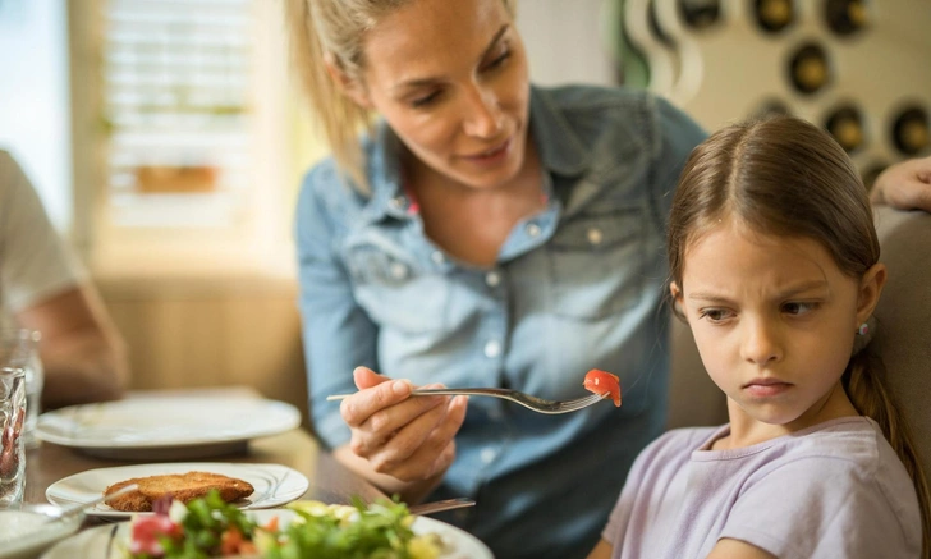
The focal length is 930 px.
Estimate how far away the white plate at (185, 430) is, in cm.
122.2
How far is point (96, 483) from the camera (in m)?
0.912
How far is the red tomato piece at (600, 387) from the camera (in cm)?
93.6
